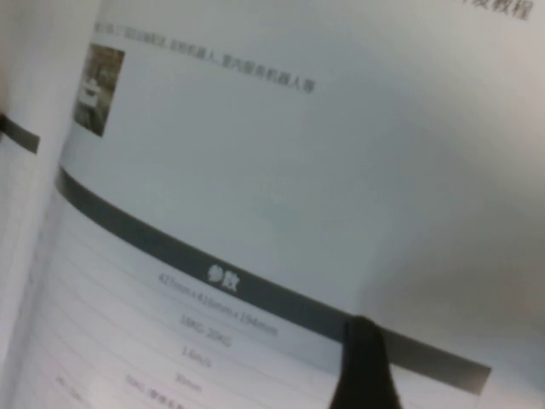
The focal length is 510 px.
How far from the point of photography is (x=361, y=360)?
94 mm

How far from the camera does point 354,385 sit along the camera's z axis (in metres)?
0.087
